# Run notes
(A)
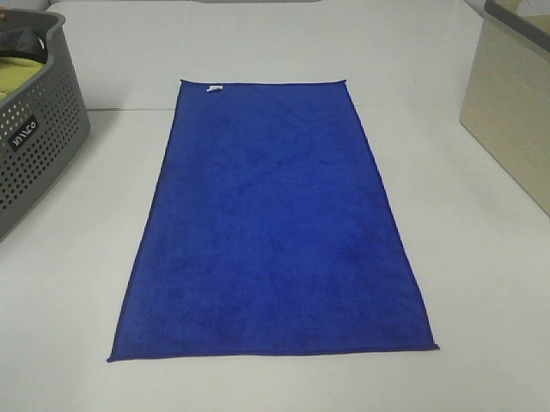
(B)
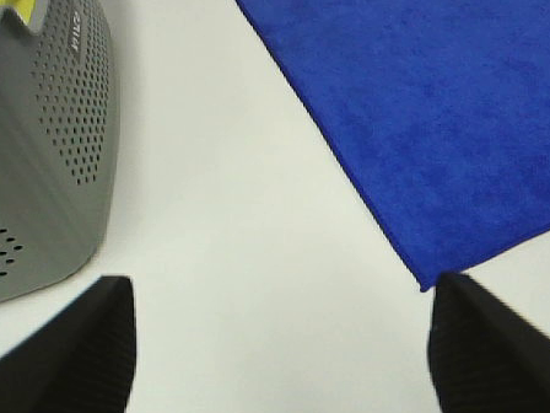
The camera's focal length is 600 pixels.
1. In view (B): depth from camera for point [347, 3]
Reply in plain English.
The scene depth at point [347, 3] is 60.1 centimetres.
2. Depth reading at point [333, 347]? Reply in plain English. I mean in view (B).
The distance from the camera to point [333, 347] is 39.0 centimetres.
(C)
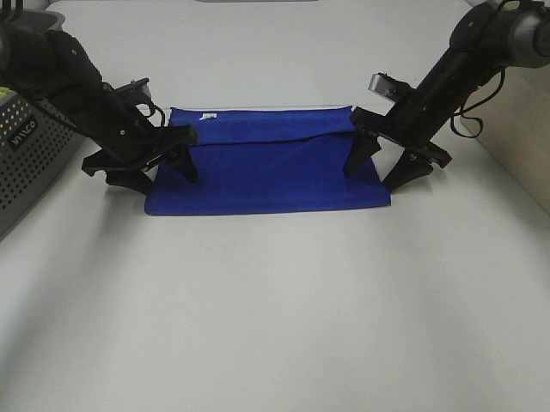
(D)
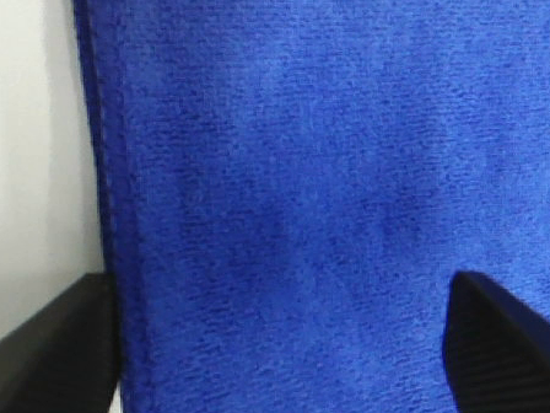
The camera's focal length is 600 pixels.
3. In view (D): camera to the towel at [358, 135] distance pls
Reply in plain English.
In camera coordinates, the towel at [358, 135] has a depth of 13.5 centimetres.
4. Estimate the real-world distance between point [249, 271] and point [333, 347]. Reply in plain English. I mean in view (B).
Point [249, 271] and point [333, 347] sit about 8.2 centimetres from each other.
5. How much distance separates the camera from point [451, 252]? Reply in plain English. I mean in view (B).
Measured from the camera, point [451, 252] is 41.4 centimetres away.
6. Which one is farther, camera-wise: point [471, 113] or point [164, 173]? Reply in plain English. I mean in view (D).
Between point [471, 113] and point [164, 173], the greater distance from the camera belongs to point [471, 113].
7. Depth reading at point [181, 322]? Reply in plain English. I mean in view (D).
Point [181, 322] has a depth from the camera of 12.7 centimetres.
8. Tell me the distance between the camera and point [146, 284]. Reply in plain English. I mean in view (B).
Seen from the camera, point [146, 284] lies at a depth of 44.2 centimetres.
